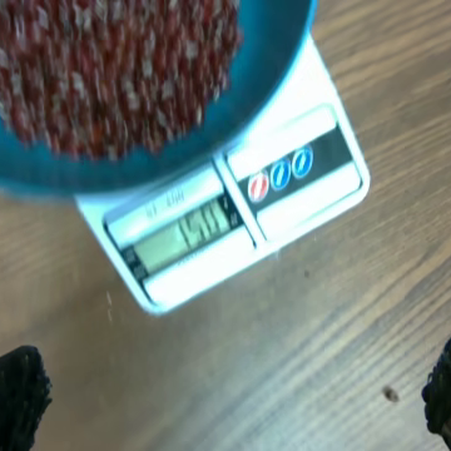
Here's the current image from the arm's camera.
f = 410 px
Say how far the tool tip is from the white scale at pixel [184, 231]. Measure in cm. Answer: 13.7cm
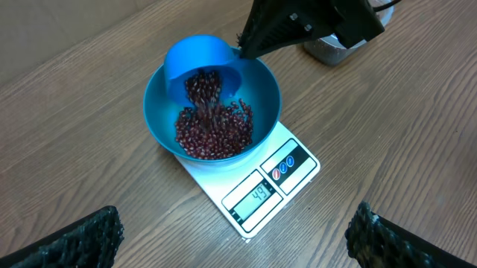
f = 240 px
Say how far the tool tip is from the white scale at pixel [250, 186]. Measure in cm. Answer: 24.0cm
